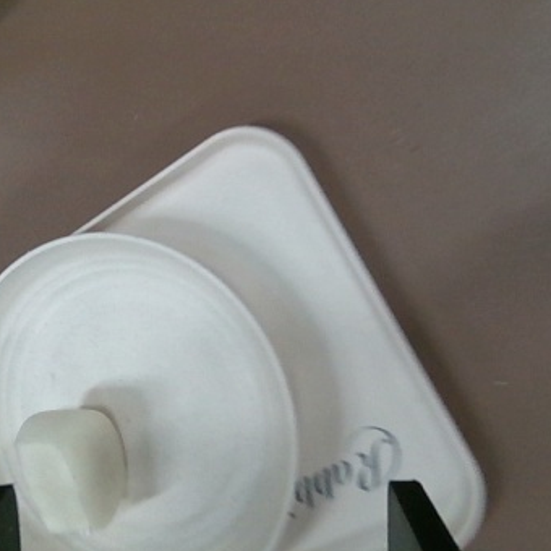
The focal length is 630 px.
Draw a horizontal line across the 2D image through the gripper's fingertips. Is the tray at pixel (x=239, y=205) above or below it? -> above
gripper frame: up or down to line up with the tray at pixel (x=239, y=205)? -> up
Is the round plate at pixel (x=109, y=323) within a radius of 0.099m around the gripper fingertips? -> no
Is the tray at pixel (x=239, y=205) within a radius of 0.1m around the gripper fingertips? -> no
